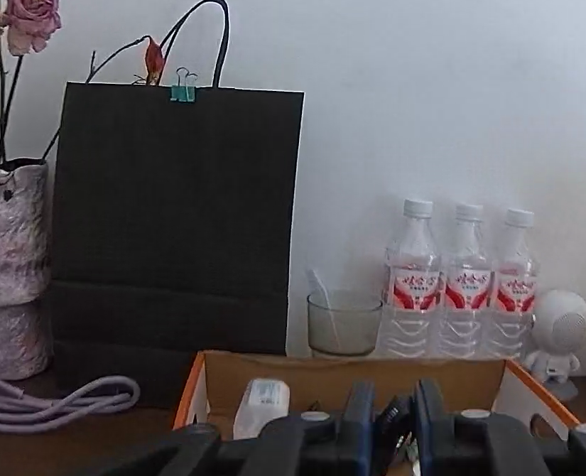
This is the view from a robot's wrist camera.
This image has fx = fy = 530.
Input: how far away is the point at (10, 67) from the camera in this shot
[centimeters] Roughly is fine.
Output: 46
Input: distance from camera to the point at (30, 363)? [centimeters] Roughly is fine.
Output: 56
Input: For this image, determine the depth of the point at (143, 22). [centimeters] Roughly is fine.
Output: 58
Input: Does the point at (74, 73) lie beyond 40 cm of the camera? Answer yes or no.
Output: Yes.
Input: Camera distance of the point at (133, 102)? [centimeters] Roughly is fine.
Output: 51
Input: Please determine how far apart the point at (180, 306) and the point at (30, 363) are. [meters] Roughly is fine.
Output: 0.22
